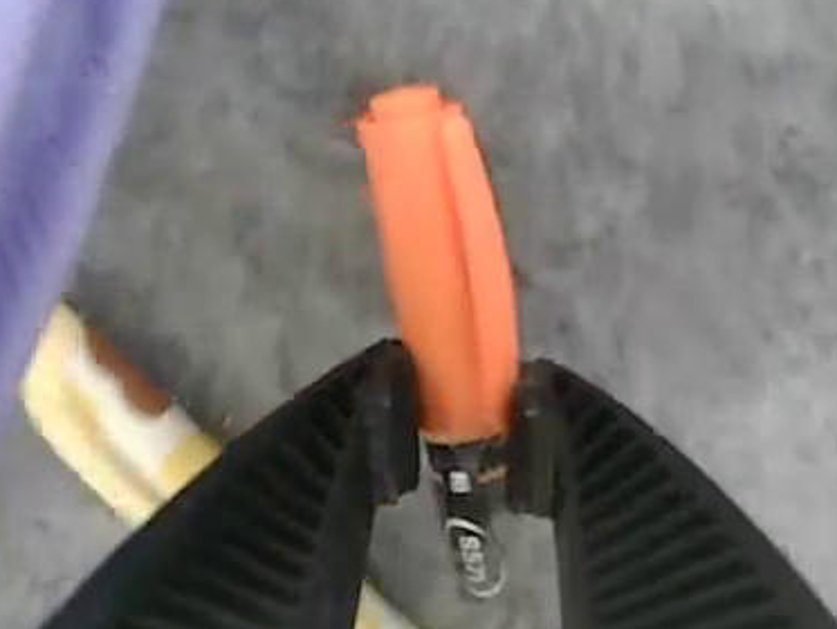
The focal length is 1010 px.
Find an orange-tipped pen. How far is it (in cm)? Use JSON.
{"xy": [438, 223], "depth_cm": 11.7}
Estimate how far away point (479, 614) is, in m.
0.15
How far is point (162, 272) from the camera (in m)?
0.13
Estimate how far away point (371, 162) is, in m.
0.12
